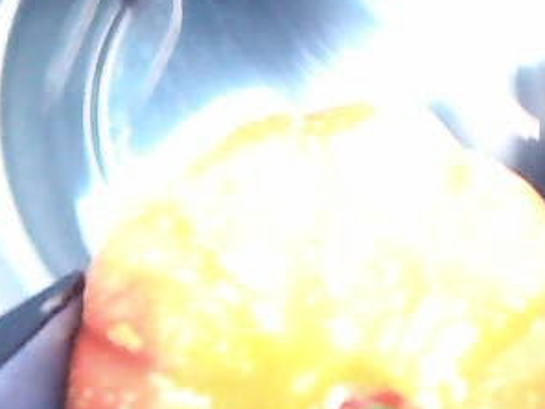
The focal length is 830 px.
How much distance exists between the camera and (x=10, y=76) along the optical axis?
253 millimetres

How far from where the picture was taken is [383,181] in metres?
0.107

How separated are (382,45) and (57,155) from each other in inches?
4.39

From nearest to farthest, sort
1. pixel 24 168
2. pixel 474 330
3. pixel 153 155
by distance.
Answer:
pixel 474 330 < pixel 24 168 < pixel 153 155

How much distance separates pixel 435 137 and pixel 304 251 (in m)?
0.026

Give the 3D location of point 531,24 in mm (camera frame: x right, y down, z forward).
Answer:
(84, -58, 260)

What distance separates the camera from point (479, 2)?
26.5 centimetres

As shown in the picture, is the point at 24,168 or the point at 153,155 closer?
the point at 24,168

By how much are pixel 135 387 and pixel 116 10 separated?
191mm

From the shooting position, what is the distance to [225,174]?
0.357 feet

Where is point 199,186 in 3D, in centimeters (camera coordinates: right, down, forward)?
(-0.9, -0.2, 10.9)

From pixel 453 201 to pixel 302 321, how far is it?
0.083 feet

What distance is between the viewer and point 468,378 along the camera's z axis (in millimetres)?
102

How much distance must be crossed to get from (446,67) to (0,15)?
14.0cm

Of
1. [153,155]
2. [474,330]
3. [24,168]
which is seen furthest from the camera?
[153,155]

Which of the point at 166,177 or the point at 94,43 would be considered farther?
the point at 94,43

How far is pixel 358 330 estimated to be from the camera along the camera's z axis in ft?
0.335

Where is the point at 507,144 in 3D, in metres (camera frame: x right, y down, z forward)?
(0.077, -0.020, 0.268)

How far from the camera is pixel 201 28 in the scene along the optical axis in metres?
0.277

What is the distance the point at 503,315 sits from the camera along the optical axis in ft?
0.341

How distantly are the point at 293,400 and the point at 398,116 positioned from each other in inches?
1.57

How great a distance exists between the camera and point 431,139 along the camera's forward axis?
113mm

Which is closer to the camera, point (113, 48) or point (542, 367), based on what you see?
point (542, 367)
